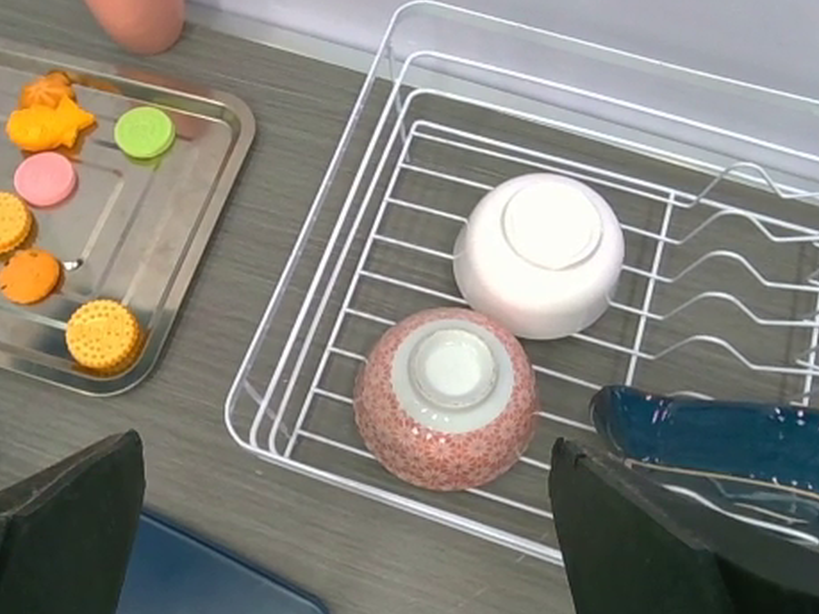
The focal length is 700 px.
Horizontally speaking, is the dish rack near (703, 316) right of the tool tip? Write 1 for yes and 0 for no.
1
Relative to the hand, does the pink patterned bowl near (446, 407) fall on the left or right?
right
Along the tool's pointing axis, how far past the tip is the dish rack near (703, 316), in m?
0.254 metres
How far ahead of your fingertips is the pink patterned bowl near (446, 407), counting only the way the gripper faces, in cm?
15.1 centimetres
